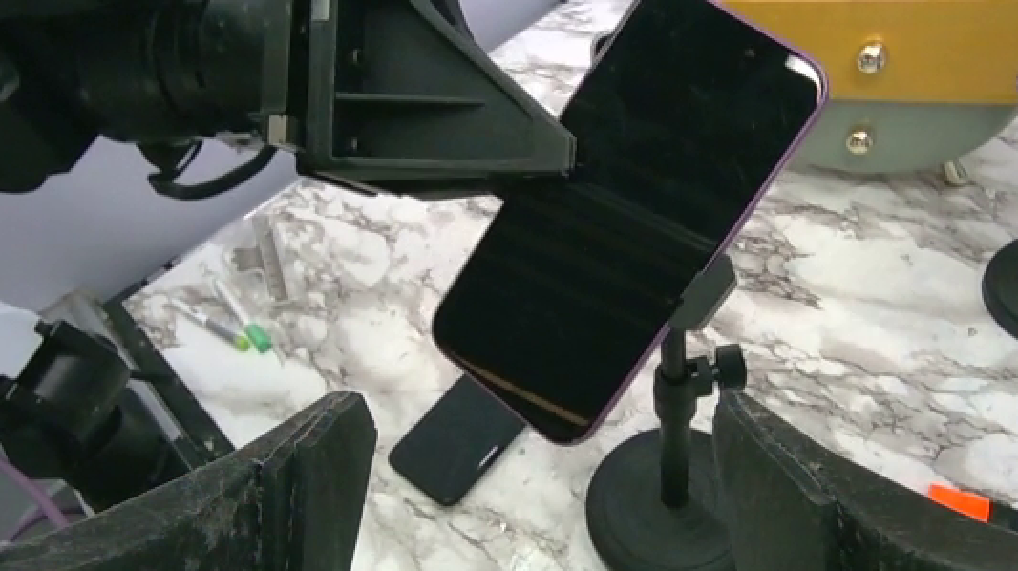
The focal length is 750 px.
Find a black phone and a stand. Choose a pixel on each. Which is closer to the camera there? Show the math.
Black phone: at (690, 109), depth ≈ 23.7 cm
Stand: at (657, 529), depth ≈ 46.1 cm
Compare the depths: 23.7 < 46.1
Closer: black phone
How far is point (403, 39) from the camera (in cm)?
25.0
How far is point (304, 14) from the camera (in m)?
0.25
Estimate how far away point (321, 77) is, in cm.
24.2
